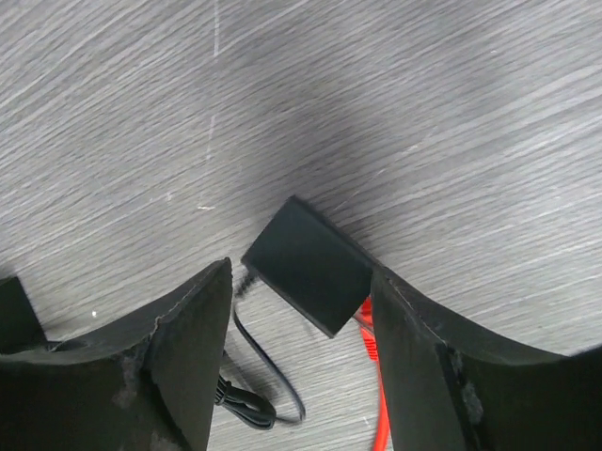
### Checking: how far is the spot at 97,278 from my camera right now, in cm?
21.8 centimetres

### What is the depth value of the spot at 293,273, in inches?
6.5 inches

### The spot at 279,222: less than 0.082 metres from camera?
no

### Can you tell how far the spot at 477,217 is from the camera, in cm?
17.5 centimetres

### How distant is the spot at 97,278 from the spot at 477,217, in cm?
19.3 centimetres

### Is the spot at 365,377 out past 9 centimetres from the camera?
yes

